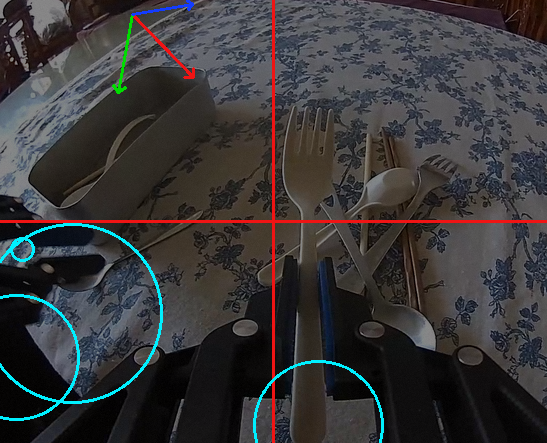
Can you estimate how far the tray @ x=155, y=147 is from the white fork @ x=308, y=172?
17.8 centimetres

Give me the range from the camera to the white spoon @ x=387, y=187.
22.5 centimetres

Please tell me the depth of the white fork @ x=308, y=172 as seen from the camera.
15.5 centimetres

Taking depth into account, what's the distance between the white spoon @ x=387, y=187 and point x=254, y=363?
18.4 centimetres

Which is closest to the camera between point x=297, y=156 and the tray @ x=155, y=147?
Point x=297, y=156

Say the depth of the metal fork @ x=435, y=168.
23.1 centimetres

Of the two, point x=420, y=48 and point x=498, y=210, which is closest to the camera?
Point x=498, y=210

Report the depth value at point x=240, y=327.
8.5 centimetres

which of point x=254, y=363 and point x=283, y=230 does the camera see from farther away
Point x=283, y=230

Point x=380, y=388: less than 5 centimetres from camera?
No

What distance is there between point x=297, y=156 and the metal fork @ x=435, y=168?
13.8 centimetres

